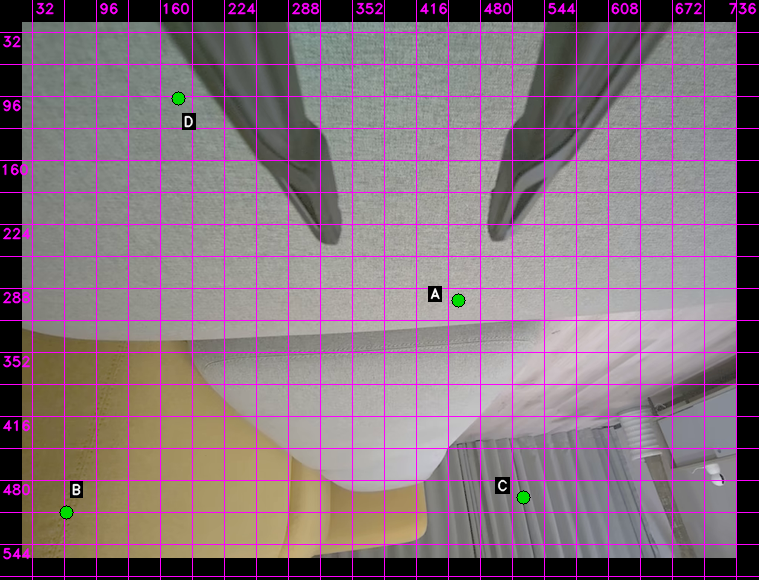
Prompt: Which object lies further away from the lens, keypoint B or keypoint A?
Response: Keypoint B

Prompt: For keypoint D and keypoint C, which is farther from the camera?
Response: Keypoint C

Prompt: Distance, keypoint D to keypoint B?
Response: 481 millimetres

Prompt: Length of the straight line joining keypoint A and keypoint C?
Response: 3651 millimetres

